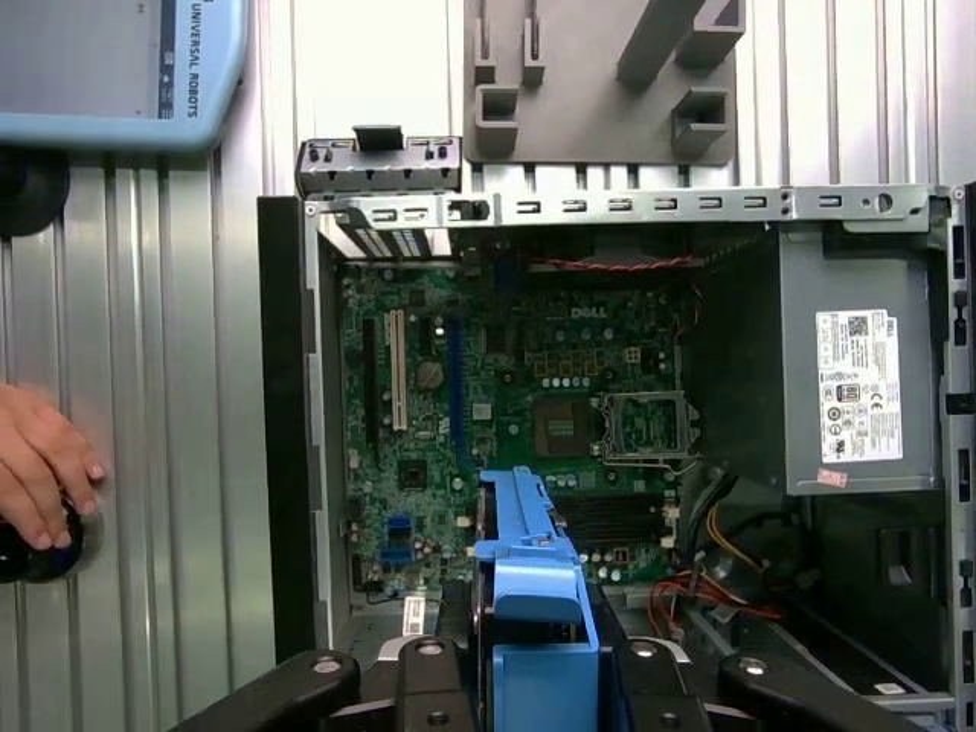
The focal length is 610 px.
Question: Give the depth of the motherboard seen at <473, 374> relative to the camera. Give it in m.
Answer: The depth is 0.443 m.

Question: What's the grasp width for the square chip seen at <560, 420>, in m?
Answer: Looks like 0.042 m.

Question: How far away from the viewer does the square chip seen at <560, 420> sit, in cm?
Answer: It's 44.4 cm away.

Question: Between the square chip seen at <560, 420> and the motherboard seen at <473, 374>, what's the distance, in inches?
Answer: About 2.8 in, straight-line.

